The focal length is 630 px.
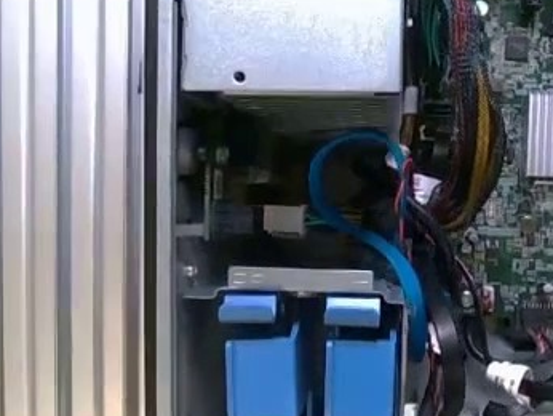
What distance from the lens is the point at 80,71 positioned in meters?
0.371

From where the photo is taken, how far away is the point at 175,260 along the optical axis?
189 millimetres

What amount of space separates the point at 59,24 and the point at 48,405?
21.2 cm

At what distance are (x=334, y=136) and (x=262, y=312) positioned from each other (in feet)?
0.297

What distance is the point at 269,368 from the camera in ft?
0.623

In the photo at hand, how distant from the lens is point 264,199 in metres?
0.251

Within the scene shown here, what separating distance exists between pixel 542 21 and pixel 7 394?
0.353m

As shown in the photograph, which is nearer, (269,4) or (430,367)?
(269,4)

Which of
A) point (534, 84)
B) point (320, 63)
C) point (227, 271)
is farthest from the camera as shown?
point (534, 84)

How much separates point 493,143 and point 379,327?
0.317 feet

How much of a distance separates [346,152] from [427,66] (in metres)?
0.077

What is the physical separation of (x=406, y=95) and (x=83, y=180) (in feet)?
0.601

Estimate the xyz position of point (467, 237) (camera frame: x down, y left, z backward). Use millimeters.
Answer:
(14, -94, -304)

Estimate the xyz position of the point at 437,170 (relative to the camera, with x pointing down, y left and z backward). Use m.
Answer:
(-0.017, -0.073, -0.282)

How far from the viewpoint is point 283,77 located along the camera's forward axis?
0.182m

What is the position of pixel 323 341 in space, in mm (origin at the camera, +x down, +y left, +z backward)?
(43, -15, -203)

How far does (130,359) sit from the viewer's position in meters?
0.362

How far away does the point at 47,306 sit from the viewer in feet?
1.215

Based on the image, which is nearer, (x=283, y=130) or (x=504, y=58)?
(x=283, y=130)

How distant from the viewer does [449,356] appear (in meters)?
0.213

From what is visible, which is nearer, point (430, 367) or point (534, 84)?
point (430, 367)

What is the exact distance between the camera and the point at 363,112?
8.01 inches

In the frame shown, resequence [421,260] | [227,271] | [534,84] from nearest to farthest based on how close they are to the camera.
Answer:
1. [227,271]
2. [421,260]
3. [534,84]
